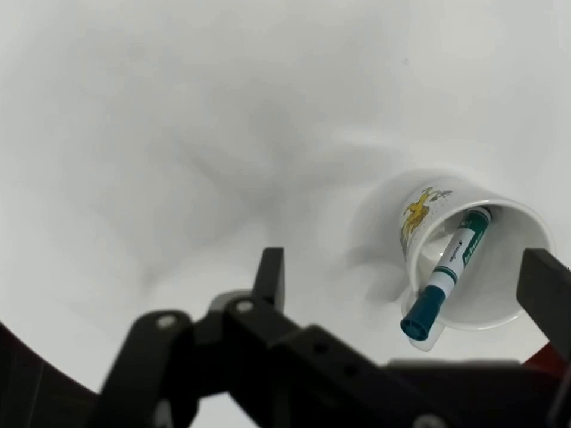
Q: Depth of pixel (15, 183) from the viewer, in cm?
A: 35.8 centimeters from the camera.
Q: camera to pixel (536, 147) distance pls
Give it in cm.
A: It's roughly 33.4 centimeters from the lens.
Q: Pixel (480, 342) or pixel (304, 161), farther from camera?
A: Pixel (480, 342), it's more distant.
